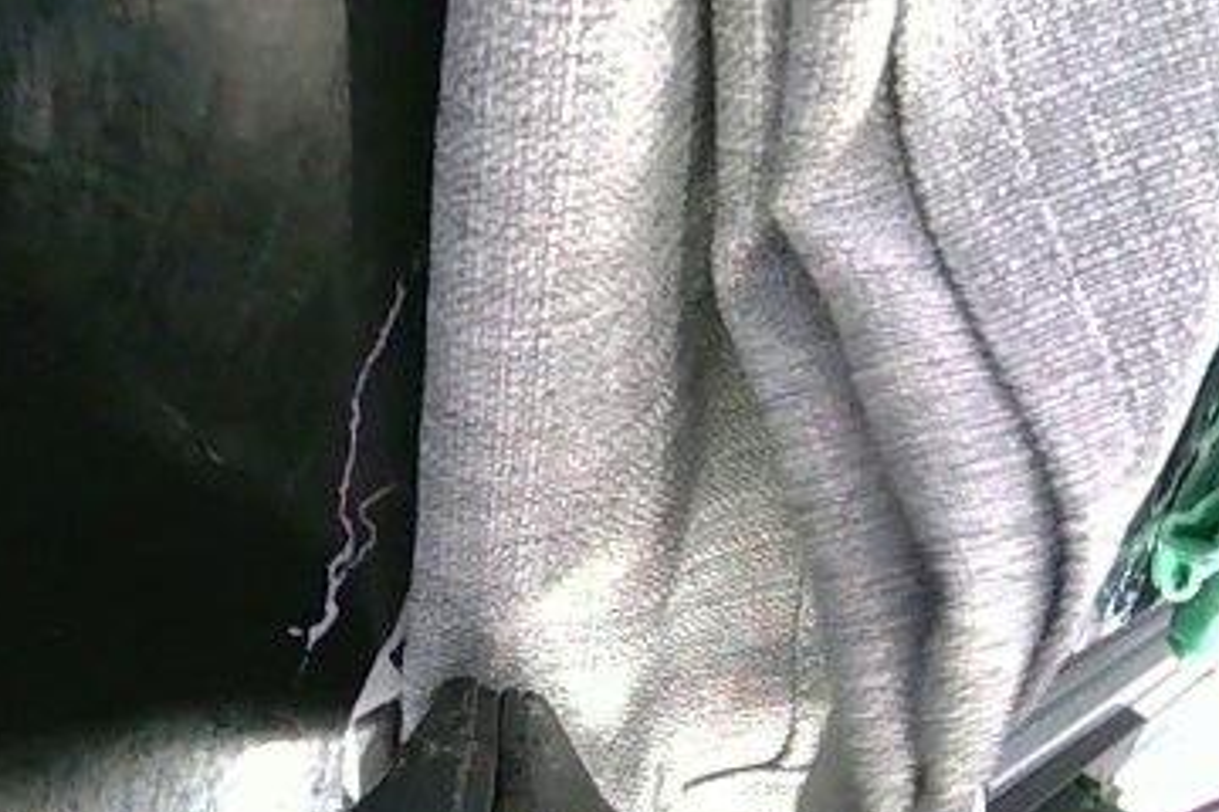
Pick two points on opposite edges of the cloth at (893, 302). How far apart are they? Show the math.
Actual span ≈ 6.9 cm
Endpoints: (430, 265), (1213, 329)
Span in the image = √((1213 − 430)² + (329 − 265)²) = 786 px
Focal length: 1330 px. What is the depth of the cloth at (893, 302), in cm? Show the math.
Depth = focal length × actual span / span in the image = 1330 × 6.9 / 786 = 11.7 cm
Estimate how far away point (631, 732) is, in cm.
16.5
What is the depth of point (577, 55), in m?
0.103
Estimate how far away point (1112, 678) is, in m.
0.475
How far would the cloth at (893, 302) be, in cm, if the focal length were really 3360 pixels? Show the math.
Depth = focal length × actual span / span in the image = 3360 × 6.9 / 786 = 29.5 cm
